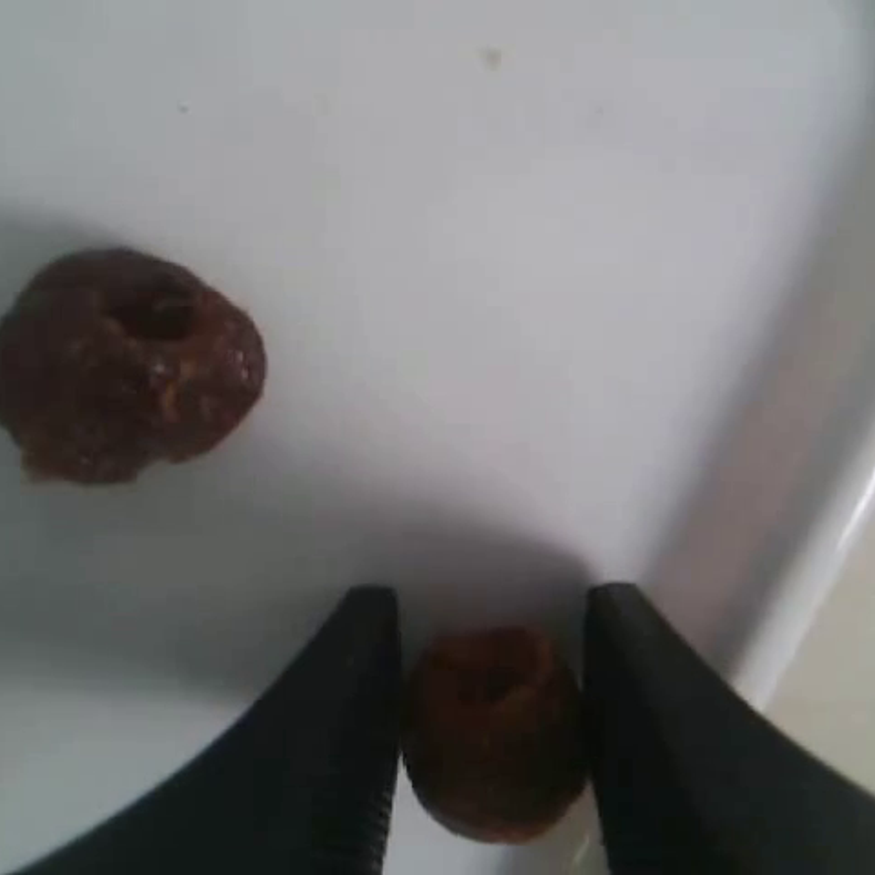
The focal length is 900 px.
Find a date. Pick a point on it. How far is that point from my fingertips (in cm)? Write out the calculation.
Where the fingertips would meet: at (495, 654), depth ≈ 12.0 cm
Date: at (491, 731), depth ≈ 10.9 cm
Ahead = object depth - fingertip depth = 10.9 - 12.0 = -1.1 cm
Right of the fingertips ≈ -0.1 cm
Down from the fingertips ≈ 0.6 cm
Straight-line distance = sqrt(ahead^2 + right^2 + down^2) = sqrt((-1.1)^2 + (-0.1)^2 + 0.6^2) = 1.3 cm
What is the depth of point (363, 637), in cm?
10.0
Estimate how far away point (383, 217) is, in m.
0.110
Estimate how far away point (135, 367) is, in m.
0.090
